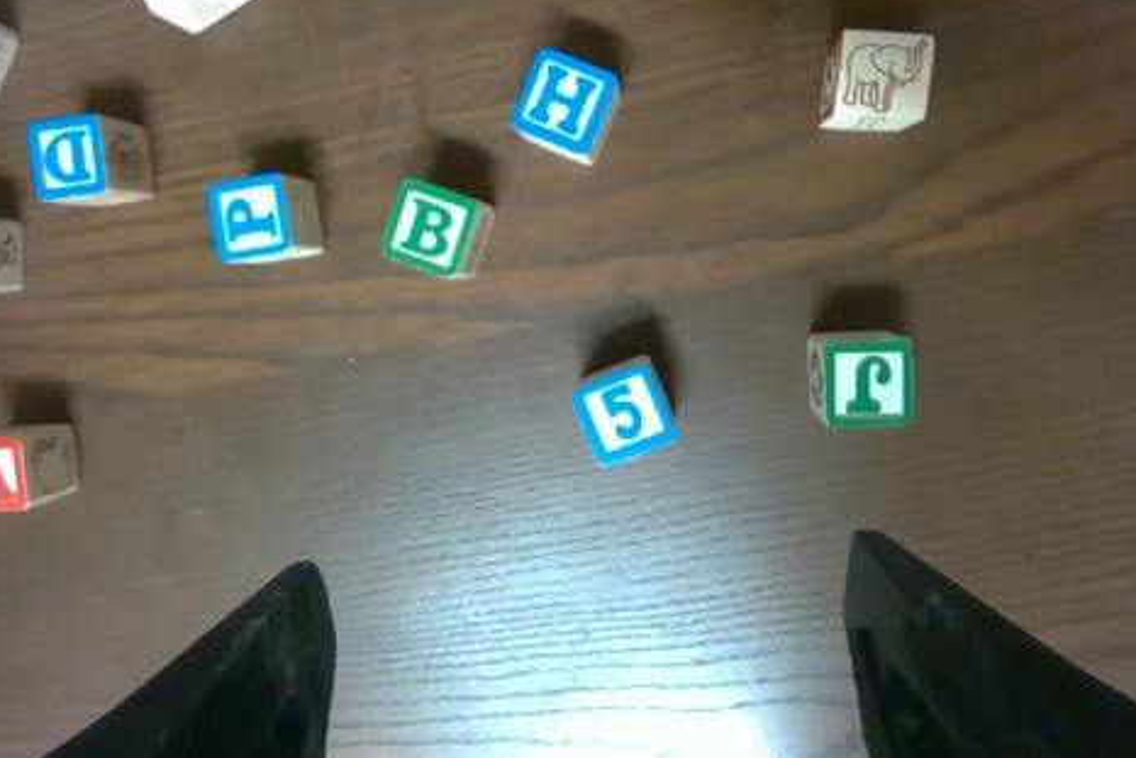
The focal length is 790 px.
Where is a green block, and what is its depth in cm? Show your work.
Pixel: (861, 364)
Edge pixels: (810, 380), (912, 380)
Apparent size = 912 - 810 = 102 px
Physical size ~ 3.4 cm
Distance from the camera = focal length * physical size / apparent size = 790 * 3.4 / 102 = 26.3 cm
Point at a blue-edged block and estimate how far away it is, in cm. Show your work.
Pixel: (564, 113)
Edge pixels: (549, 150), (584, 64)
Apparent size = sqrt((584 - 549)**2 + (150 - 64)**2) = 93 px
Physical size ~ 3.2 cm
Distance from the camera = focal length * physical size / apparent size = 790 * 3.2 / 93 = 27.2 cm
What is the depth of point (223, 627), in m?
0.08
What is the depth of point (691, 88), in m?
0.30
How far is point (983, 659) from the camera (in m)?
0.07
